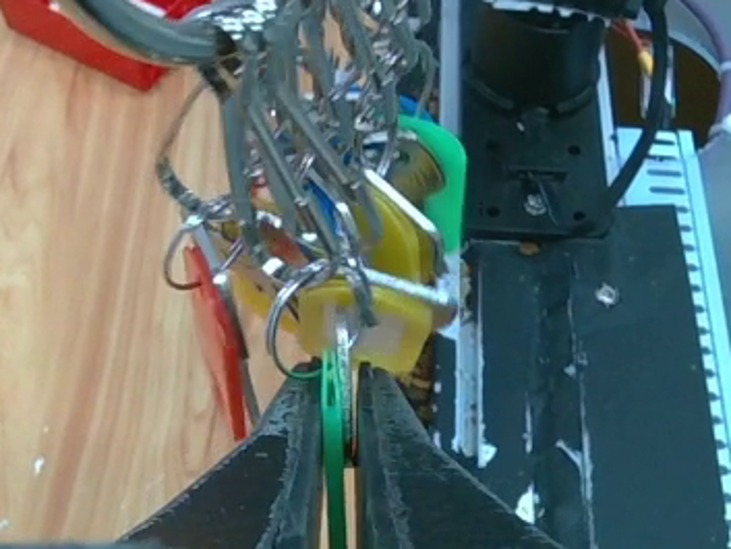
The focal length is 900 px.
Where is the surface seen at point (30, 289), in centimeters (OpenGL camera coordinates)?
(-15.3, -0.7, -40.5)

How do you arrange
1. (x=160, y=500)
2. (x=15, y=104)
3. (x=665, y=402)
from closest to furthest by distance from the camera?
(x=160, y=500) → (x=665, y=402) → (x=15, y=104)

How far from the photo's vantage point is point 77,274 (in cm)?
40.9

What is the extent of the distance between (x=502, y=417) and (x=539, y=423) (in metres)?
0.016

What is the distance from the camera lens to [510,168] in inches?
17.04

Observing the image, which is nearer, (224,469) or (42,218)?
(224,469)

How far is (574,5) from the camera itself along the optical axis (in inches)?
14.40

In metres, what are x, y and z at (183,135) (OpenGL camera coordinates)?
(-0.093, 0.071, -0.454)

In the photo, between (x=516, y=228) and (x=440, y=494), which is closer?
(x=440, y=494)

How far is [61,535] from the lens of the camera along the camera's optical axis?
34.6cm

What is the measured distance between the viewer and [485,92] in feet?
1.462

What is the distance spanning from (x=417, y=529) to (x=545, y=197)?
1.165ft

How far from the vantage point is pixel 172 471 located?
36.1 centimetres

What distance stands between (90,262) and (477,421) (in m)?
0.191

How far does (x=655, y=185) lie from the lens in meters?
0.442

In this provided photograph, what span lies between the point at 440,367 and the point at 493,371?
0.023m

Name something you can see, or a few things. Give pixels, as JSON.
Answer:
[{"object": "keys", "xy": [334, 218]}, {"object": "green key tag", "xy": [338, 523]}]

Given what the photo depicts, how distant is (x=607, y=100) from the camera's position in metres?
0.472
